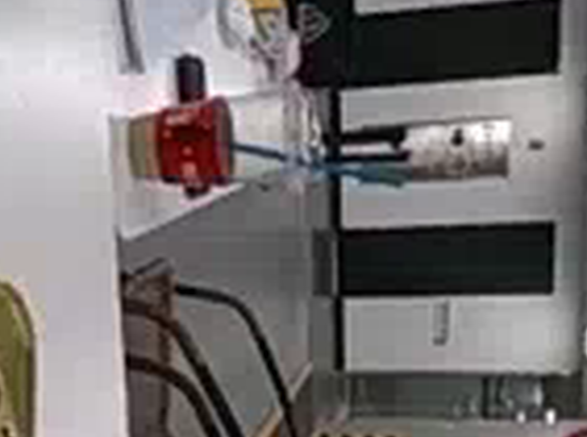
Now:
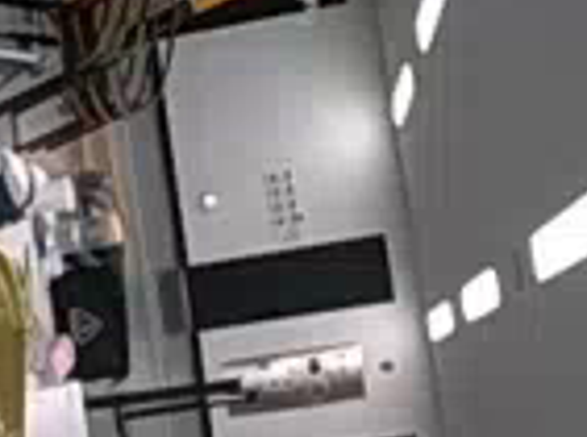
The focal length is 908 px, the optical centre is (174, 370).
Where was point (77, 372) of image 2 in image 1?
[299, 73]
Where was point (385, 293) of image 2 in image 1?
[549, 63]
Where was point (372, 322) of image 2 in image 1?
[529, 95]
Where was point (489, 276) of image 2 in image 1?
out of view
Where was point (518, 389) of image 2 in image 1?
out of view
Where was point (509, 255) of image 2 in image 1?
out of view
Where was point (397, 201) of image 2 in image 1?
out of view
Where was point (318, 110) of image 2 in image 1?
out of view
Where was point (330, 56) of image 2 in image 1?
out of view
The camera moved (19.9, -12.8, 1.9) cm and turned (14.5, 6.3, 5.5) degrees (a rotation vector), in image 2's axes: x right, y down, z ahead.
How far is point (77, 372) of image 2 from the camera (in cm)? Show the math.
Match in image 1: (299, 73)
Lens distortion: small
Without the rotation = (299, 73) rotated by (-14.5, -6.3, -5.5) degrees = (178, 309)
Shift in x = 178 − 77 = 101 px
Pixels from centre = 178 − 174 = 4 px
Depth = (focal length × move right − pixels from centre × move ahead) / shift = (908 × 19.9 − 4 × 1.9) / 101 = (18069.2 − 7.6) / 101 = 18061.6 / 101 = 178.8 cm
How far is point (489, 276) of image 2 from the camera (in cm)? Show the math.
Match in image 1: out of view, so can't triangulate
Estimated depth ≈ 639.4 cm
